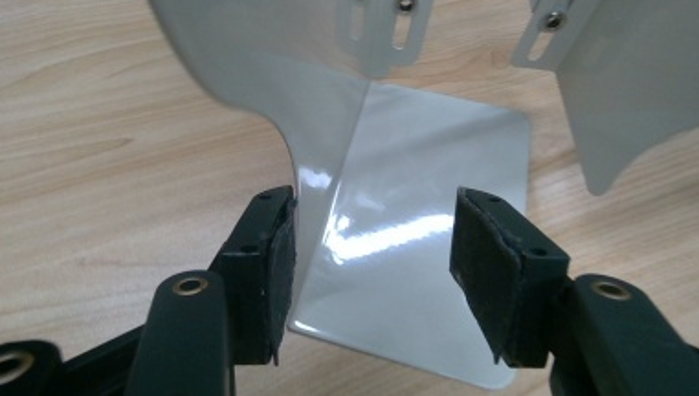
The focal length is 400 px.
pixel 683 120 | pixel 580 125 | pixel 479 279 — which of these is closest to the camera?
pixel 479 279

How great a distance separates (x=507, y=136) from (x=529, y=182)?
2.7cm

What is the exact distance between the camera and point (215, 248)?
0.162m

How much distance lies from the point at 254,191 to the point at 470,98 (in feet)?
0.407

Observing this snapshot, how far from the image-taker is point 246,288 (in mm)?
73

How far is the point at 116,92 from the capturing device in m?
0.200

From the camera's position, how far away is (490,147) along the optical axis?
0.649 feet

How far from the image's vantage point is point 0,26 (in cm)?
21.9

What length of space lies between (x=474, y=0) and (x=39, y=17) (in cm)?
26.5

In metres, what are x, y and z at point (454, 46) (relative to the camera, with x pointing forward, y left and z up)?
(0.234, -0.061, 0.089)

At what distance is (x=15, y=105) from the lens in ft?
0.629

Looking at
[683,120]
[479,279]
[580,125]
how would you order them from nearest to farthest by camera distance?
1. [479,279]
2. [683,120]
3. [580,125]

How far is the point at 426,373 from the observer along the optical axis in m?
0.144

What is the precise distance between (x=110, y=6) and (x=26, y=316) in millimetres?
186

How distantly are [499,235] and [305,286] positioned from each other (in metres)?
0.093

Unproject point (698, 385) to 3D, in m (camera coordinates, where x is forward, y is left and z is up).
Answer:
(0.049, -0.041, -0.022)

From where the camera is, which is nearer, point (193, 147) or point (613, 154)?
point (613, 154)

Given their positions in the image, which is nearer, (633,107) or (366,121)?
(633,107)

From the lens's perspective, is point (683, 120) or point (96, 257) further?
point (96, 257)

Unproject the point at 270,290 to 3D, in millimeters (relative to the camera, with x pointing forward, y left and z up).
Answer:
(76, 15, -18)

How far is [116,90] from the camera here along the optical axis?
20.1 centimetres

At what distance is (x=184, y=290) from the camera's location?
0.215ft
